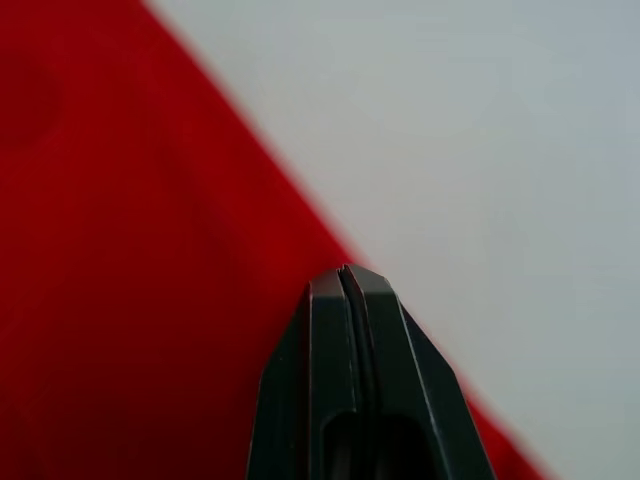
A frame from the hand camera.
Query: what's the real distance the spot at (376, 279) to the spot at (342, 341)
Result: Best guess: 0.019m.
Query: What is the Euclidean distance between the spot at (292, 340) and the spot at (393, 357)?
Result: They're about 0.018m apart.
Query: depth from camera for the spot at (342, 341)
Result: The depth is 0.063m.
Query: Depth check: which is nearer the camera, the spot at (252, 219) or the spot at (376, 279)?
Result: Looks like the spot at (376, 279).
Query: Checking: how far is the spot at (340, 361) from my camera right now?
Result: Depth: 0.060m.
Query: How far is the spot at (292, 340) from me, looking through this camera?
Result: It's roughly 0.068m from the lens.
